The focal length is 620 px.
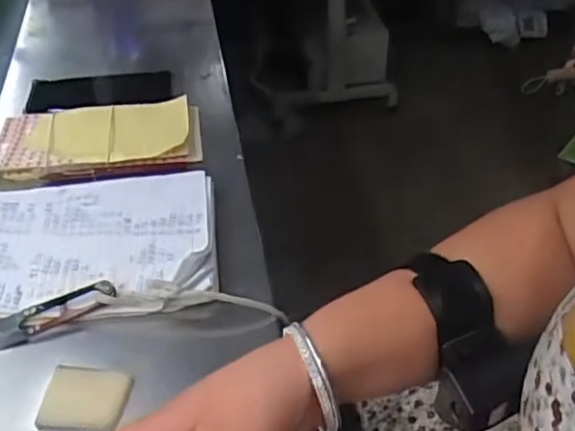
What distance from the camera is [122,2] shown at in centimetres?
95.7

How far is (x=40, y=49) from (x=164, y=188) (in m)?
0.419

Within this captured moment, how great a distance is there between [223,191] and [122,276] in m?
0.127

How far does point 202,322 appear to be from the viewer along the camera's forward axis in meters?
0.495

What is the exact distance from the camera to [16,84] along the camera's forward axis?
877 millimetres

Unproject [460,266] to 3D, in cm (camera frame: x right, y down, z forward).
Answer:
(10.1, 3.0, 35.9)

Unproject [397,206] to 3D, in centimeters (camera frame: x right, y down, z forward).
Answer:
(31.8, -2.5, 177.2)

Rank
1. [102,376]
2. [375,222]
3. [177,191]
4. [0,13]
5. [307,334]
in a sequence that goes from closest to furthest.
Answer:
[307,334], [102,376], [177,191], [0,13], [375,222]

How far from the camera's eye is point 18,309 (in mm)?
480

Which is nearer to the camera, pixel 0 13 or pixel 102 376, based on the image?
pixel 102 376

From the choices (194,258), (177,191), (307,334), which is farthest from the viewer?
(177,191)

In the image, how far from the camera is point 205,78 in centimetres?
73.3

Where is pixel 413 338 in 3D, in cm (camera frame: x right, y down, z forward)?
(6.9, 6.8, 33.9)

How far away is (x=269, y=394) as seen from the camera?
309mm

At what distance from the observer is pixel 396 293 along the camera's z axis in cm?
35.3

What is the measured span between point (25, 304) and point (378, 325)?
0.292 metres

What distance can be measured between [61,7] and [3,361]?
62.4 centimetres

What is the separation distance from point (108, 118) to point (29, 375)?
31.3 cm

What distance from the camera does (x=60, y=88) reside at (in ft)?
2.395

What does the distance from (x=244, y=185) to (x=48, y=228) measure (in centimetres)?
17.9

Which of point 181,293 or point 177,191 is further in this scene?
point 177,191

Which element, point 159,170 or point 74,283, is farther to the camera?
point 159,170

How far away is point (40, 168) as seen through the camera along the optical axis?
0.605 metres
